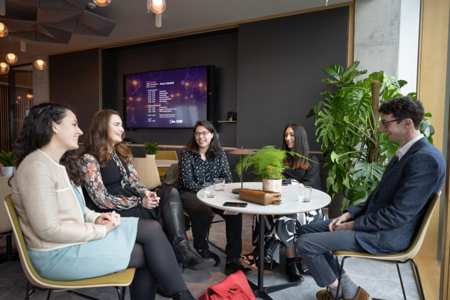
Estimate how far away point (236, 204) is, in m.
1.813
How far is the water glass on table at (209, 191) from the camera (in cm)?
204.1
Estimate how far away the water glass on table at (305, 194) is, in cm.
190.4
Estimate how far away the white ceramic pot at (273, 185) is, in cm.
197.6
